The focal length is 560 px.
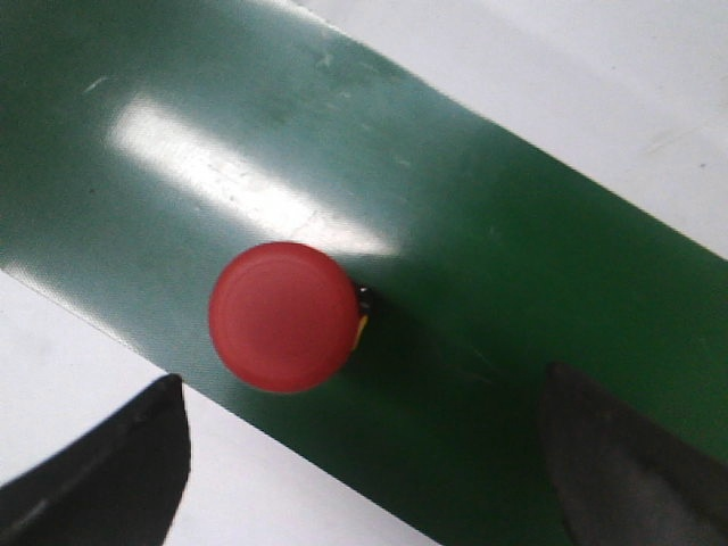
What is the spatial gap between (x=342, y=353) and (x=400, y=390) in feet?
0.32

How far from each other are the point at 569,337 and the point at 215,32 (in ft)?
0.58

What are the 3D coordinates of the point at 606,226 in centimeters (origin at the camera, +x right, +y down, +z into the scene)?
(9.2, -1.2, 21.1)

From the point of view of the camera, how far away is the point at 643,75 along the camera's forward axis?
28.5 centimetres

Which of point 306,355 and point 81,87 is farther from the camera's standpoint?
point 81,87

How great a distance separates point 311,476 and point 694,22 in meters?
0.30

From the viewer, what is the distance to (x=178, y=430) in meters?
0.10

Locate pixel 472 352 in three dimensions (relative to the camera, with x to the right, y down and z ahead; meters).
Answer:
(0.042, 0.035, 0.210)

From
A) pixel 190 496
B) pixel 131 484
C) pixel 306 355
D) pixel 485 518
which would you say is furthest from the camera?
pixel 190 496

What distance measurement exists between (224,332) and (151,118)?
0.13m

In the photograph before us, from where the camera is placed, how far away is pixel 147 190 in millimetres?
214

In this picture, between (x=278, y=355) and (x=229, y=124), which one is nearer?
(x=278, y=355)

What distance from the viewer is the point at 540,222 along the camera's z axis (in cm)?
21.1

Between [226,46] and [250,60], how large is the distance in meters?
0.01

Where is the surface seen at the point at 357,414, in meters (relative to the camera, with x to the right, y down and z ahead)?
(-0.001, 0.058, 0.210)

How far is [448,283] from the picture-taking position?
8.30 inches

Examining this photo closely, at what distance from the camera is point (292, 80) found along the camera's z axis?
0.702 feet

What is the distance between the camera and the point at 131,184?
0.702ft

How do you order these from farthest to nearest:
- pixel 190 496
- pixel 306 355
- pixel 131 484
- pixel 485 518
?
pixel 190 496 > pixel 485 518 > pixel 306 355 > pixel 131 484

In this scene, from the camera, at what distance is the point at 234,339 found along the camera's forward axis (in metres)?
0.12

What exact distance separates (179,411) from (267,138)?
0.430ft

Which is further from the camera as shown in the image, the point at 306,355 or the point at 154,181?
the point at 154,181

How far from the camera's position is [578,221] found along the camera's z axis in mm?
211
